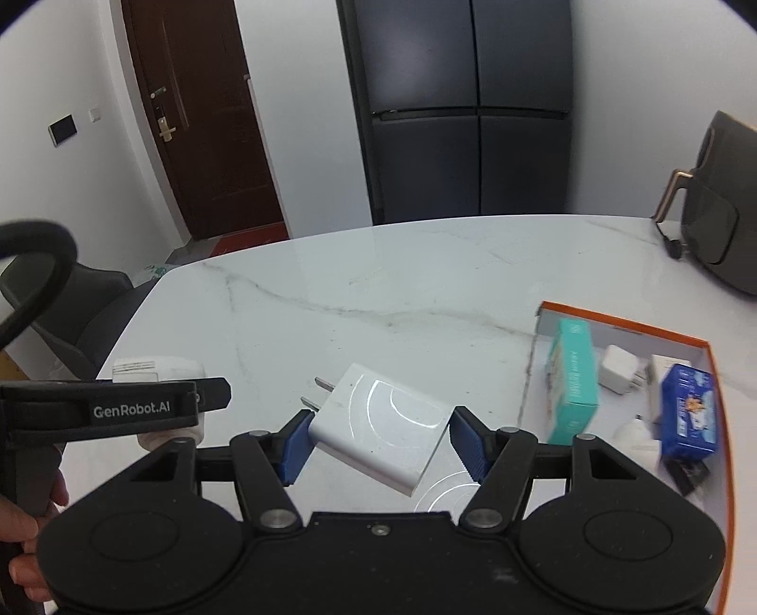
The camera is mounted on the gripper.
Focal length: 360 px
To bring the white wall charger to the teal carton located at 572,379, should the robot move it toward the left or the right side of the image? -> right
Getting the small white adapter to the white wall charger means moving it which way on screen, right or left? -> left
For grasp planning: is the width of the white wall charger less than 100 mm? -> yes
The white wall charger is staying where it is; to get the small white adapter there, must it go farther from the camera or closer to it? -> closer
